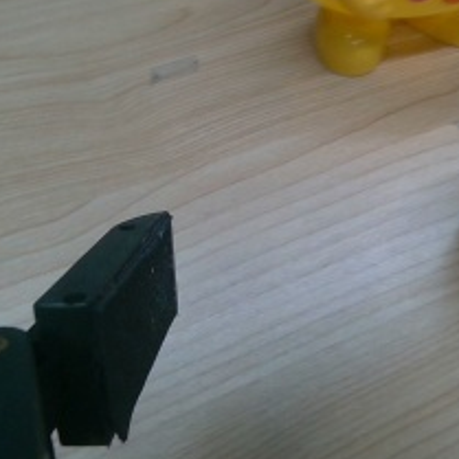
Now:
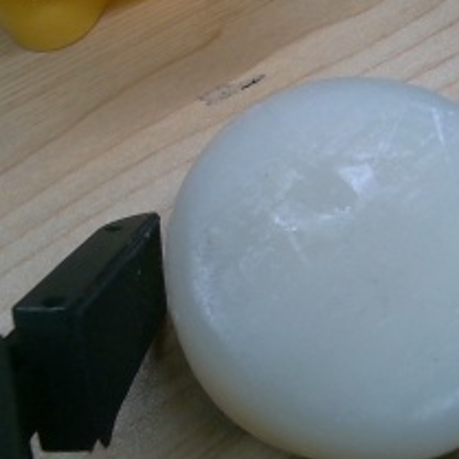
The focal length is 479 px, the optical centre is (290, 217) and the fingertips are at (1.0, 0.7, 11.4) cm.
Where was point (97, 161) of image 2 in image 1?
[389, 148]
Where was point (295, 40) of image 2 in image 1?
out of view
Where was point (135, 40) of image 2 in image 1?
[404, 80]
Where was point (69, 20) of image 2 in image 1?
[368, 59]
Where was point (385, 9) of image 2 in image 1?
out of view
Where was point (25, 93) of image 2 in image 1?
[335, 99]
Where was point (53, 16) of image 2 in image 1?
[361, 55]
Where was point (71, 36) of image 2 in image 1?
[365, 69]
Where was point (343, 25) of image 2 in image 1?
out of view
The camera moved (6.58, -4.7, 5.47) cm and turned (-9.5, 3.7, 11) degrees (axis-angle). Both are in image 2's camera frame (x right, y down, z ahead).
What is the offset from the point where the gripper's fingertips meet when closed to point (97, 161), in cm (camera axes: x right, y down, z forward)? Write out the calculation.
Same point in image 1: (389, 148)
Lens distortion: small
Without the rotation = (389, 148) rotated by (9.5, -3.7, -11) degrees = (338, 50)
Disparity in x = 338 − 97 = 241 px
Pixels from centre = 338 − 290 = 48 px
Depth = (focal length × move right − pixels from centre × move ahead) / disparity = (479 × 6.58 − 48 × 5.47) / 241 = (3151.82 − 262.56) / 241 = 2889.26 / 241 = 12.0 cm
Right of the camera = (x − centre x) × depth / focal length = (97 − 290) × 12.0 / 479 = -4.8 cm
Down from the camera = (y − centre y) × depth / focal length = (161 − 217) × 12.0 / 479 = -1.4 cm
Offset = (right, down, depth) − fingertips = (-4.8, -1.4, 12.0) − (1.0, 0.7, 11.4) = (-5.8, -2.1, 0.6) cm
Would the fingertips close on that exact spot? no
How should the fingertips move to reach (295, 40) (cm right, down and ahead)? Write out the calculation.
Same point in image 1: out of view, so can't triangulate
Estimated depth ≈ 13.7 cm
Right of the camera = (x − centre x) × depth / focal length = (295 − 290) × 13.7 / 479 = 0.1 cm
Down from the camera = (y − centre y) × depth / focal length = (40 − 217) × 13.7 / 479 = -5.1 cm
Offset = (right, down, depth) − fingertips = (0.1, -5.1, 13.7) − (1.0, 0.7, 11.4) = (-0.9, -5.8, 2.3) cm
Would the fingertips close on that exact spot? no
